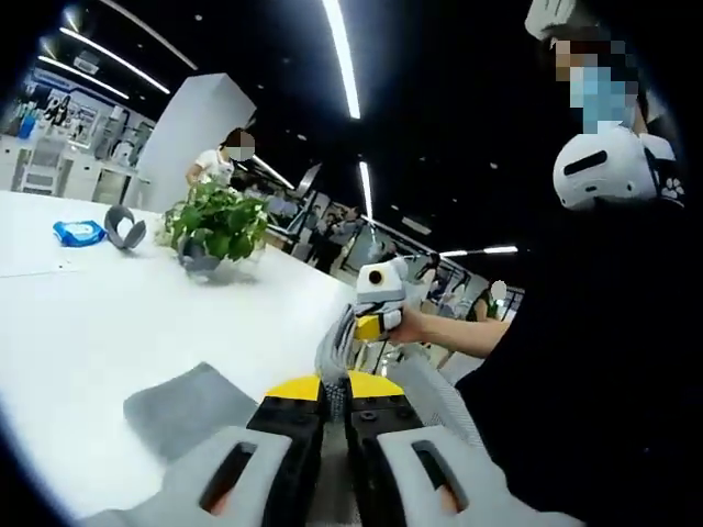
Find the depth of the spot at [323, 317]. 0.838 metres
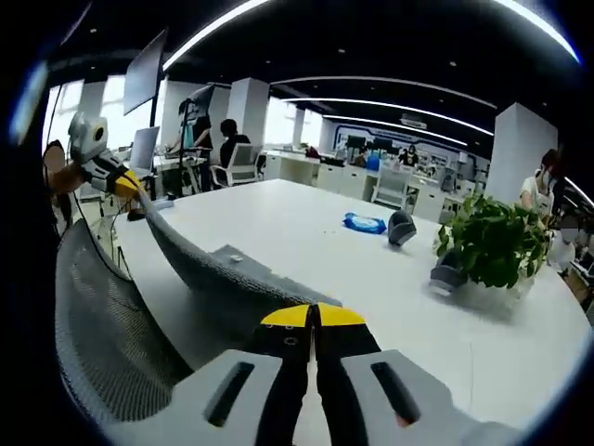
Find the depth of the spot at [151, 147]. 0.714 metres
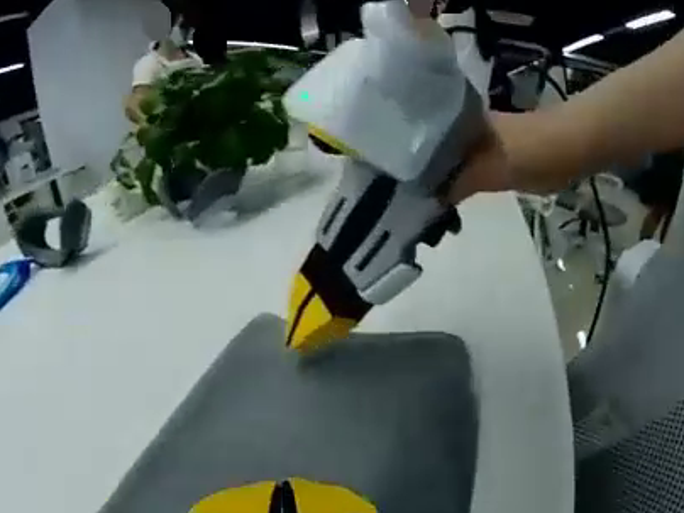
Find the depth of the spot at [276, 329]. 0.288 metres
